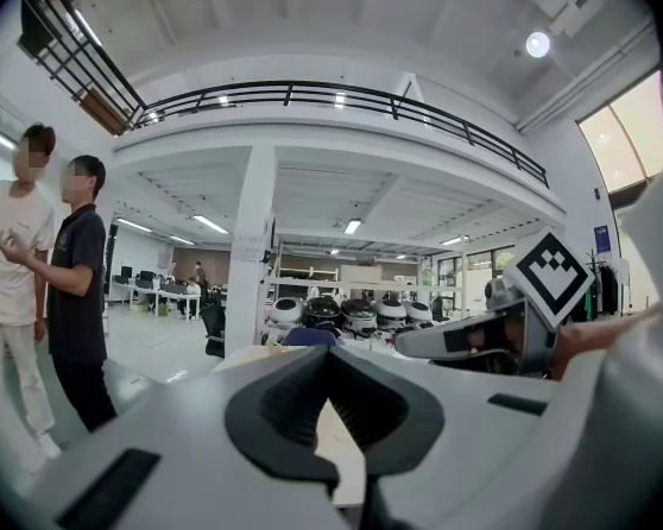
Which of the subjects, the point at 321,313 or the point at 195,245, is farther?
the point at 195,245

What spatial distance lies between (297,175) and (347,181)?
71.4cm

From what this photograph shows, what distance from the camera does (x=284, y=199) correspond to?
120.96 inches

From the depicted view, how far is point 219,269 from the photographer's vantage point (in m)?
4.79

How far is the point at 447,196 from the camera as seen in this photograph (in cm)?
254.3

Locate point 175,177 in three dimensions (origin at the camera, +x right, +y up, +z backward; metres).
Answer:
(-2.429, 1.357, -2.081)

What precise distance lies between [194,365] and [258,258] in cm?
230.5

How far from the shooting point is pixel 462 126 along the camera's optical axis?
2036 millimetres

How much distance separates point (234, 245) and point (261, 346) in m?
0.96

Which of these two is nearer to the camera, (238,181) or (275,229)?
(275,229)

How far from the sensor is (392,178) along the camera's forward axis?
2138 mm

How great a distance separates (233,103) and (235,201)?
1.76 m

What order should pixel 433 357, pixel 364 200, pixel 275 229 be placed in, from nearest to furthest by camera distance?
1. pixel 433 357
2. pixel 275 229
3. pixel 364 200

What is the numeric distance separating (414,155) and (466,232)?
386.3 cm

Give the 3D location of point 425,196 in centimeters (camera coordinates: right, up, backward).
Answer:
(154.9, 111.3, -264.3)

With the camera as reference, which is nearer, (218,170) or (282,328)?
(282,328)

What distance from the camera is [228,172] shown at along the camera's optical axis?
2.15m

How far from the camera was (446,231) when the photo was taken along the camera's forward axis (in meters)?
3.88

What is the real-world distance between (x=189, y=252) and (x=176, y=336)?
287.2 centimetres

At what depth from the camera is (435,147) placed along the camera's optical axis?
5.319ft

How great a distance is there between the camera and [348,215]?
3682mm

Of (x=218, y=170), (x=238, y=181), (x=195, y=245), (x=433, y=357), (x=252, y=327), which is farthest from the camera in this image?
(x=195, y=245)

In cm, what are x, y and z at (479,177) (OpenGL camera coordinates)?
(179.9, 104.9, -169.2)
